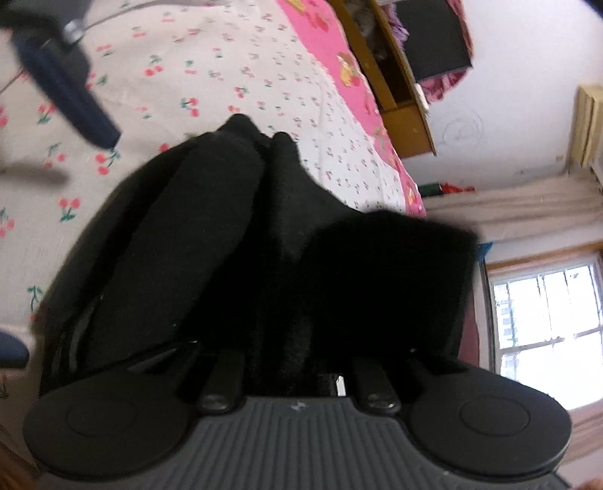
point x=502, y=343 or point x=357, y=198 nearer to camera
a. point x=502, y=343 b. point x=357, y=198
b
What depth would a depth sensor at the camera report for point x=135, y=98?
a. 26 cm b. 17 cm c. 12 cm
c
What's the straight distance from point x=477, y=85 over to point x=135, y=98?
a. 217 cm b. 32 cm c. 60 cm d. 114 cm
a
Depth of point x=387, y=123 from the viewer?
a. 93 cm b. 134 cm c. 193 cm
b
what is distance between point x=415, y=36 and point x=387, y=123
a. 60 cm b. 35 cm c. 21 cm
a
Is point x=477, y=85 nearer to the point the photo was taken from than point x=300, y=107?
a. No b. Yes
a
So how far away from us is point x=415, y=36 in this picture?
a. 78 cm b. 111 cm
b
